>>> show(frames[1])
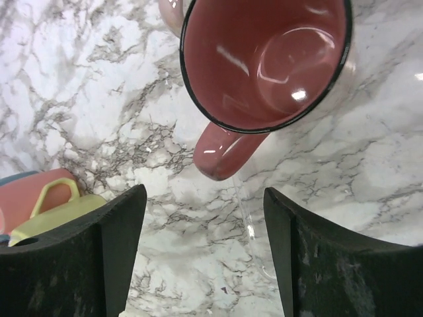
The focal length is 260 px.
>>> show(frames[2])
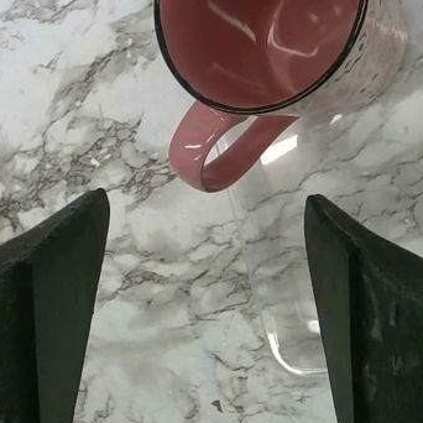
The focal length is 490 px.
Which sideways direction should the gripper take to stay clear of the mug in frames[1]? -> Left
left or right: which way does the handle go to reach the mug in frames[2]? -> Right
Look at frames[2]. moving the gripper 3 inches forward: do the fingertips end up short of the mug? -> Yes
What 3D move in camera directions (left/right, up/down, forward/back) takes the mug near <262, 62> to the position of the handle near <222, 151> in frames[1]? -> 1.5 inches to the left, then 3.2 inches down, then 2.9 inches back
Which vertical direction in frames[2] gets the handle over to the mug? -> Up
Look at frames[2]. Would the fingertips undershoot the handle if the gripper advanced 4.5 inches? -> No
